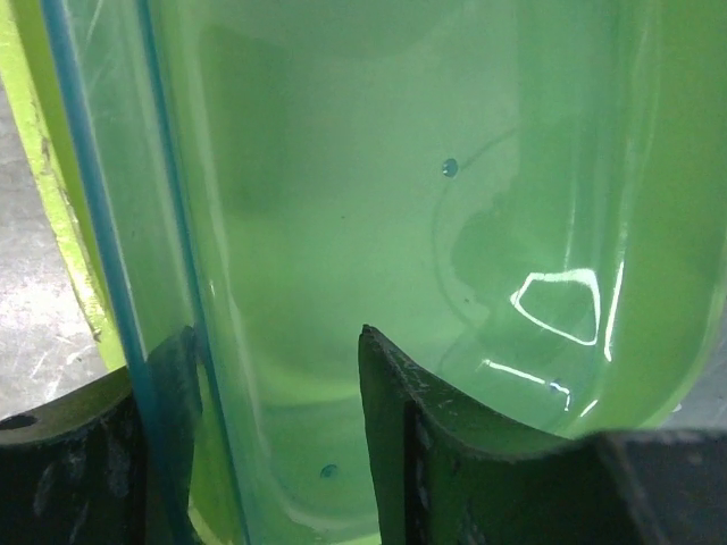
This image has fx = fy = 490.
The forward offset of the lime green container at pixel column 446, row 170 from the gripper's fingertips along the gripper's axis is 122 mm.
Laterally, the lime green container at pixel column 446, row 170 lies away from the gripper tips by 79 mm right.
